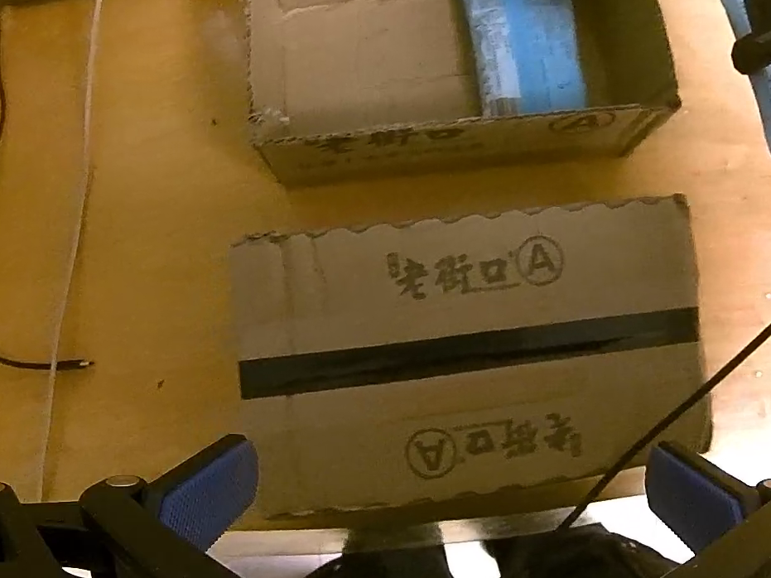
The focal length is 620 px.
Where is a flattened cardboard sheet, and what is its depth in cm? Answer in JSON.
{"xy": [464, 355], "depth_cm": 27.7}
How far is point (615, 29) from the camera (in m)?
0.360
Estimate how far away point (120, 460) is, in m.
0.337
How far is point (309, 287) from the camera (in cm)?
27.3
